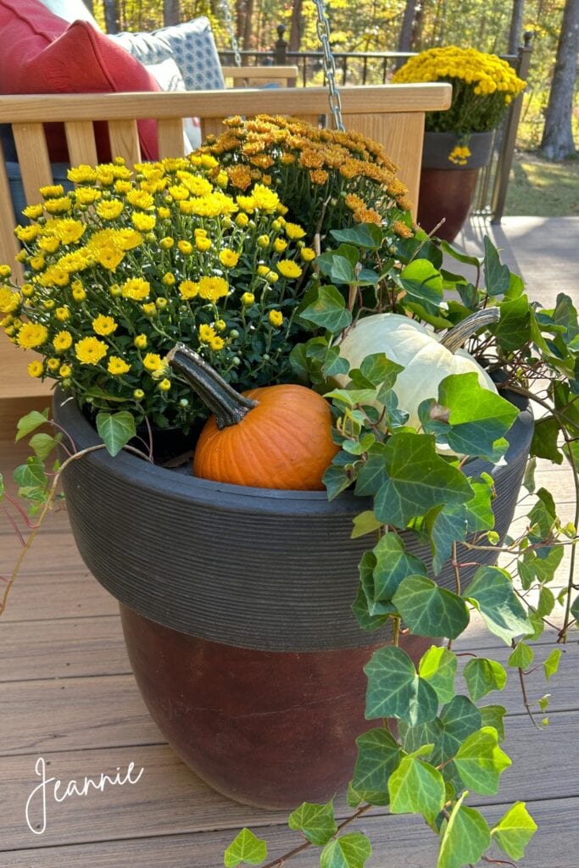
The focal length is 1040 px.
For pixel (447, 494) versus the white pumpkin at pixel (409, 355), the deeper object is the white pumpkin at pixel (409, 355).
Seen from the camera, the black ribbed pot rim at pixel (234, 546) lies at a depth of 95.1 cm.
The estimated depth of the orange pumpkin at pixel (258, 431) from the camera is 104.2 cm.
